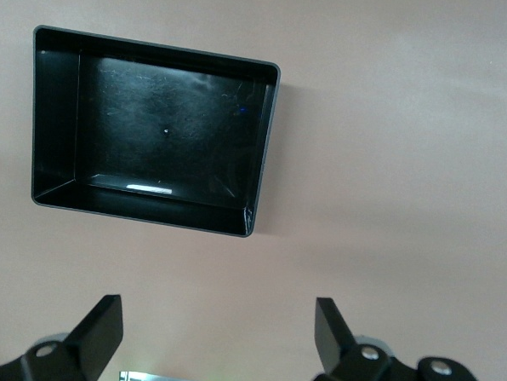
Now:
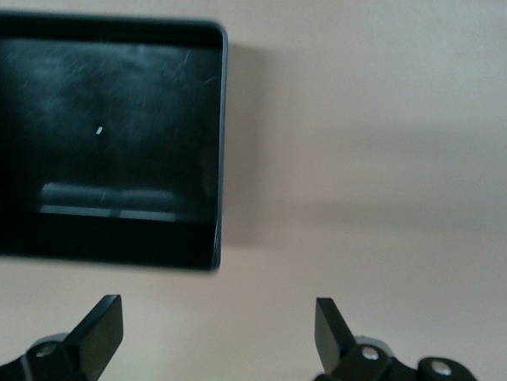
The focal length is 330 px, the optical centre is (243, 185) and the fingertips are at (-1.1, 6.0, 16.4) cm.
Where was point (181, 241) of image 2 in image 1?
[220, 216]
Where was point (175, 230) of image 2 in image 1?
[212, 209]
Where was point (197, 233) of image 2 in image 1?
[230, 214]
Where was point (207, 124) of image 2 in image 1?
[247, 134]
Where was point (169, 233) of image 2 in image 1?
[208, 211]
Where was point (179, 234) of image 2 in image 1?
[217, 213]
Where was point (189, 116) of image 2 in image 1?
[234, 127]
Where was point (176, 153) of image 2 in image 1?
[221, 154]
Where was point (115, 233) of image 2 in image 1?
[165, 205]
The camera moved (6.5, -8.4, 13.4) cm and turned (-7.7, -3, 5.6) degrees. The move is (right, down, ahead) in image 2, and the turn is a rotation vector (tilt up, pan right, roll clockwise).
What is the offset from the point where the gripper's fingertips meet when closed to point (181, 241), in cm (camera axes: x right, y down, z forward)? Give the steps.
In image 1: (220, 216)
Lens distortion: small
Corrected for the turn = (220, 216) rotated by (7.7, 3, -5.6) degrees = (238, 173)
Disparity in y = 173 - 241 = -68 px
Pixels from centre = 173 - 185 = -12 px
Depth = (focal length * move down - pixels from centre * move ahead) / disparity = (330 * (-8.4) - (-12) * 13.4) / (-68) = (-2772 - (-160.8)) / (-68) = -2611.2 / (-68) = 38.4 cm
Right of the camera = (x - centre x) * depth / focal length = (181 - 243) * 38.4 / 330 = -7.2 cm
Down from the camera = (y - centre y) * depth / focal length = (241 - 185) * 38.4 / 330 = 6.5 cm
Offset = (right, down, depth) - fingertips = (-7.2, 6.5, 38.4) - (-1.1, 6.0, 16.4) = (-6.1, 0.5, 22.0) cm
Between the fingers? no
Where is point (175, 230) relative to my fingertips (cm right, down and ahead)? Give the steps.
In image 1: (212, 209)
Lens distortion: small
Corrected for the turn = (212, 209) rotated by (7.7, 3, -5.6) degrees = (230, 167)
Disparity in y = 167 - 230 = -63 px
Pixels from centre = 167 - 185 = -18 px
Depth = (focal length * move down - pixels from centre * move ahead) / disparity = (330 * (-8.4) - (-18) * 13.4) / (-63) = (-2772 - (-241.2)) / (-63) = -2530.8 / (-63) = 40.2 cm
Right of the camera = (x - centre x) * depth / focal length = (175 - 243) * 40.2 / 330 = -8.3 cm
Down from the camera = (y - centre y) * depth / focal length = (230 - 185) * 40.2 / 330 = 5.5 cm
Offset = (right, down, depth) - fingertips = (-8.3, 5.5, 40.2) - (-1.1, 6.0, 16.4) = (-7.2, -0.5, 23.8) cm
Between the fingers? no
